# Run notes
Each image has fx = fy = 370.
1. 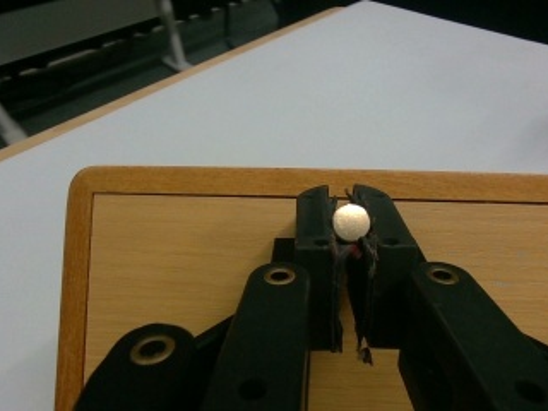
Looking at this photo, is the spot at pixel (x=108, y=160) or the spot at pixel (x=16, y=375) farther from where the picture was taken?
Probably the spot at pixel (x=108, y=160).

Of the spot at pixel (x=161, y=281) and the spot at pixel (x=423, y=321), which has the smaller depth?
The spot at pixel (x=423, y=321), by the look of it.

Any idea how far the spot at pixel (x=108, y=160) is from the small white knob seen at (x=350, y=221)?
~29.8 centimetres

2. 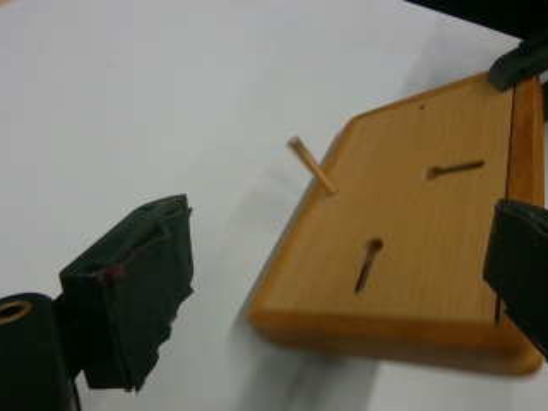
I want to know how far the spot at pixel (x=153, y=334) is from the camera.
Estimated at 7.9 centimetres.

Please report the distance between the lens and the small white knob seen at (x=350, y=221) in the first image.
Roughly 8.0 centimetres.

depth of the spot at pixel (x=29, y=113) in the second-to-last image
164.8 centimetres from the camera.

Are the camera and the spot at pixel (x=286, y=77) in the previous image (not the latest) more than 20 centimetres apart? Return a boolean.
True

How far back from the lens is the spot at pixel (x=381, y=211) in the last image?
The spot at pixel (x=381, y=211) in the last image sits about 16.9 centimetres away.

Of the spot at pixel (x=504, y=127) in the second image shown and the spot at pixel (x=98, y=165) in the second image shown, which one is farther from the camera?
It would be the spot at pixel (x=98, y=165) in the second image shown.

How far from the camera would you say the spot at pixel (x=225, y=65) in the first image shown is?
Close to 44.2 centimetres.

